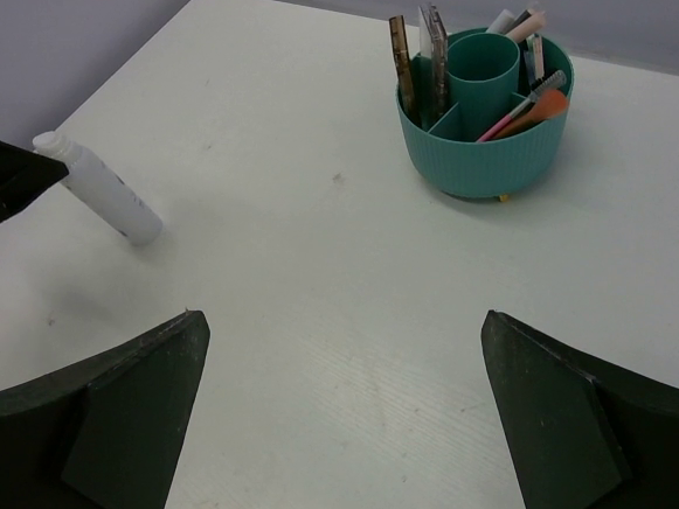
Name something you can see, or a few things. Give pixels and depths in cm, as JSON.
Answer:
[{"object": "eyeshadow palettes", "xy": [441, 65], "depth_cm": 36.7}, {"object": "teal divided cup", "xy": [486, 153], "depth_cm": 37.2}]

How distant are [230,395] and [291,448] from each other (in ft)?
0.249

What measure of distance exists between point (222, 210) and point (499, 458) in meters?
0.375

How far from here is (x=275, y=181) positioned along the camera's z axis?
0.530 meters

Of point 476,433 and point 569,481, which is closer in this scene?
point 569,481

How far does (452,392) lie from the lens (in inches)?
14.37

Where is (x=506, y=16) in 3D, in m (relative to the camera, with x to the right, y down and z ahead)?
(0.151, -0.215, 0.412)

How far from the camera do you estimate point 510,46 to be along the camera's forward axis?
0.382 metres

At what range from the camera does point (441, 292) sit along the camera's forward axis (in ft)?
1.348

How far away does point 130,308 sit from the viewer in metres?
0.490

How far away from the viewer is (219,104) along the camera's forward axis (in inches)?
24.80

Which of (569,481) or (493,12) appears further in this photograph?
(493,12)

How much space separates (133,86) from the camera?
2.322ft

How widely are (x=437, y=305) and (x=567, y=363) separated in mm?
315

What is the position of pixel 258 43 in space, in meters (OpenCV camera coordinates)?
(-0.119, -0.313, 0.681)

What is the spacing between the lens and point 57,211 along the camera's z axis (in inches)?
23.67

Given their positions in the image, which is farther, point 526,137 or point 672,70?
point 672,70

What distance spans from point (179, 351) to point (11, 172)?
345mm
